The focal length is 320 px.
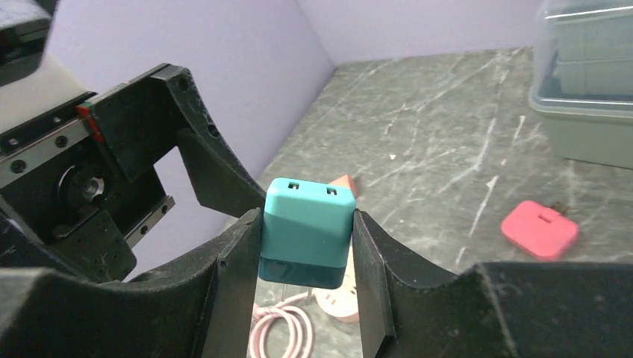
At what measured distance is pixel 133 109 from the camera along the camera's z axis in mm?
179

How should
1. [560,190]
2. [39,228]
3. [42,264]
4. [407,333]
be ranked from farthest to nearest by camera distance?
[560,190]
[39,228]
[42,264]
[407,333]

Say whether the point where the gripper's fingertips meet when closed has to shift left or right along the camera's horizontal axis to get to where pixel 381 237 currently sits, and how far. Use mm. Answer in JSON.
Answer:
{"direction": "right", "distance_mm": 25}

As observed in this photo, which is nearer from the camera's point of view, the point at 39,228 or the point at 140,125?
the point at 39,228

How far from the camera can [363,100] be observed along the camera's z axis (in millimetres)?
735

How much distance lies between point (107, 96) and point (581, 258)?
0.446m

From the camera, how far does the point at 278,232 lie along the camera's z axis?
143mm

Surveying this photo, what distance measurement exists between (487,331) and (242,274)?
82 millimetres

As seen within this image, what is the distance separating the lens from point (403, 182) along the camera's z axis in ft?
1.758

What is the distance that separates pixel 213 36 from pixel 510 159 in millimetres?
607

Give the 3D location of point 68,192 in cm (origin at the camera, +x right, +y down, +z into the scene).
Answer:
(-13.0, 0.8, 16.4)

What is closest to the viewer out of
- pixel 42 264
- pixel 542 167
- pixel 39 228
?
pixel 42 264

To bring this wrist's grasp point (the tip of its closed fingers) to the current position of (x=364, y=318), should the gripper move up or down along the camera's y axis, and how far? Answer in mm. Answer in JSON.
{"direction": "down", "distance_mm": 28}

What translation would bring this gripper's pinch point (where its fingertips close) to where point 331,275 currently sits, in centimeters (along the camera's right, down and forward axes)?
(1.0, 2.7, 0.1)

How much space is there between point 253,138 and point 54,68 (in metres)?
0.634

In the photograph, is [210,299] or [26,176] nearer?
[210,299]

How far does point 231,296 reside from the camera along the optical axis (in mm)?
92

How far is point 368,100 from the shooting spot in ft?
2.377

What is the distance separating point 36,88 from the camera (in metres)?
0.147

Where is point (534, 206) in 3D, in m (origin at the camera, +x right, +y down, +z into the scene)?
(0.254, 0.034, 0.385)

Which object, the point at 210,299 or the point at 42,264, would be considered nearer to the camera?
the point at 210,299

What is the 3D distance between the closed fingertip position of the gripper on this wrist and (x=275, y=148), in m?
0.700

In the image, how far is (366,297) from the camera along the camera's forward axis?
0.100 metres

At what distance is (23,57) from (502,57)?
0.652 m

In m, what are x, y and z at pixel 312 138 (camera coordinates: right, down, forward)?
(-0.023, -0.091, 0.757)

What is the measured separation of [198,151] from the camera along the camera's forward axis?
206mm

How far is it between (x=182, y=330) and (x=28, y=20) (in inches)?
5.09
